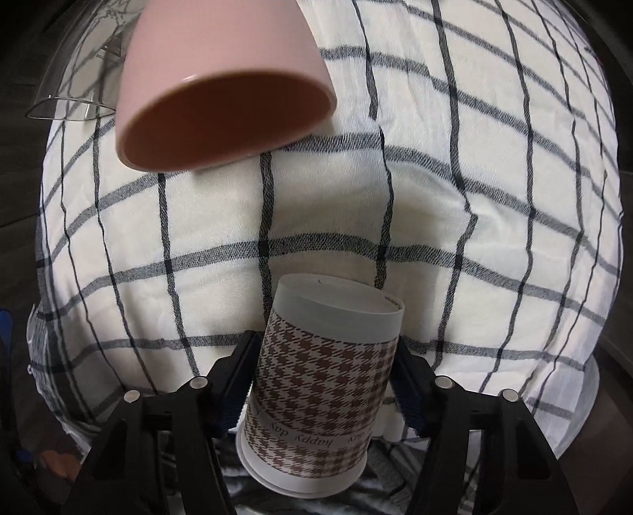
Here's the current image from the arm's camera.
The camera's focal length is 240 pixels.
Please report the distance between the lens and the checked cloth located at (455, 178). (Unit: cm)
10.1 cm
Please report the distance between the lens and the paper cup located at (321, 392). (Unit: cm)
7.6 cm
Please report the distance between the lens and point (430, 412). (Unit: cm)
6.3 cm
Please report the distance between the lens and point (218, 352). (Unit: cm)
13.8 cm
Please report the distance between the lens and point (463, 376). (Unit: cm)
14.0 cm
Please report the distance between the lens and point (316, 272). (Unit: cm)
11.8 cm
